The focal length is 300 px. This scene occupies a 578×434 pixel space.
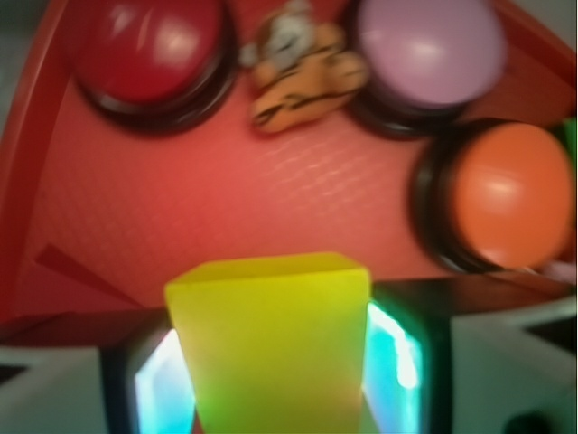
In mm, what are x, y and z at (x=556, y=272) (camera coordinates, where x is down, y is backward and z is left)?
(29, -151, -157)

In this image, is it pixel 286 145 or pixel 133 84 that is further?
pixel 286 145

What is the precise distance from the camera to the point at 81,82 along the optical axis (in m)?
0.131

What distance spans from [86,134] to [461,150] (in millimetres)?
187

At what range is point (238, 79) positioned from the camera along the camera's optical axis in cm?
15.2

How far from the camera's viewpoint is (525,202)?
133 mm

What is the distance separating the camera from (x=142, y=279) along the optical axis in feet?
0.508

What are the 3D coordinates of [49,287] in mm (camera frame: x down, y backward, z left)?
(32, -137, 109)

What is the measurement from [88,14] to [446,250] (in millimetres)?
199

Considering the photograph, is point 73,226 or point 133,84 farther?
point 73,226

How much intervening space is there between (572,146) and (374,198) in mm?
111

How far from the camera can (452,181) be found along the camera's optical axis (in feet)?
0.446

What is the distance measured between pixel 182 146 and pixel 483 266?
6.47 inches

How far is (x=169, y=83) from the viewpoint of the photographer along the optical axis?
0.122m

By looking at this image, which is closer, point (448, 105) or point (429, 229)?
point (448, 105)

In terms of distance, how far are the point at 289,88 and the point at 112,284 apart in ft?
0.435

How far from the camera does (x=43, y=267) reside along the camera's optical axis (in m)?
0.134

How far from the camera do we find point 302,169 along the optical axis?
15.6 cm

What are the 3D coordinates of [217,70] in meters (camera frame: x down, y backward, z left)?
(-0.068, -0.132, 0.026)

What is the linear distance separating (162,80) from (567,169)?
0.199 meters

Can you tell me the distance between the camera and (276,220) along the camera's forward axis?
0.516 feet
